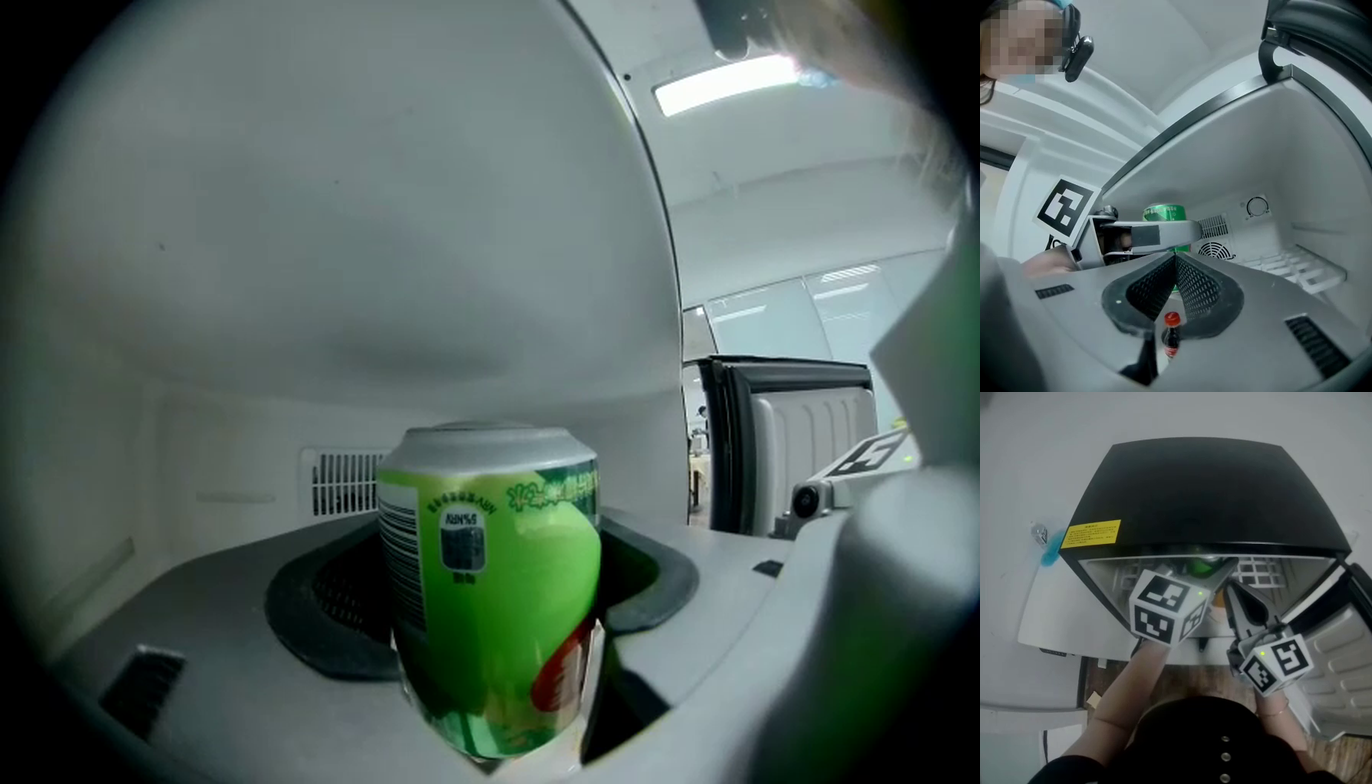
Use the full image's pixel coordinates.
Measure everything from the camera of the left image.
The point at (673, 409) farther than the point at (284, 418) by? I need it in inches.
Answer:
1.7 in
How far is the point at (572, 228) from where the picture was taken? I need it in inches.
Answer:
1.3 in
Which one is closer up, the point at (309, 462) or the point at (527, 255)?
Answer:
the point at (527, 255)
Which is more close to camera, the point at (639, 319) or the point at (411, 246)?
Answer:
the point at (411, 246)
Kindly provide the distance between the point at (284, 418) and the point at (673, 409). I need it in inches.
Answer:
12.4 in
